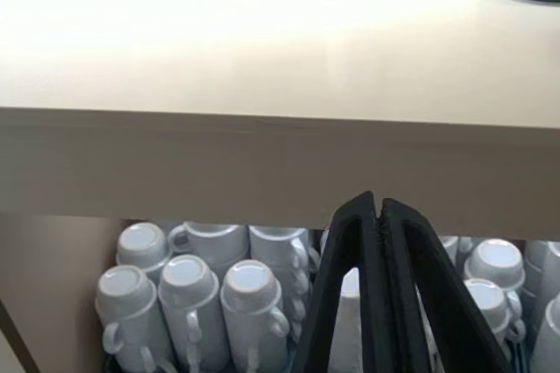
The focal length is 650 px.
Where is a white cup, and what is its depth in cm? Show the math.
Location: (257, 323)
Edges: (226, 326), (284, 314)
Apparent size = sqrt((284 - 226)**2 + (326 - 314)**2) = 59 px
Actual size ~ 7.3 cm
Distance from the camera = focal length * actual size / apparent size = 650 * 7.3 / 59 = 80.4 cm
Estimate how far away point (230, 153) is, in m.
0.446
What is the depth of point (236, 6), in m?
0.551
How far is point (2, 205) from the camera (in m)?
0.512
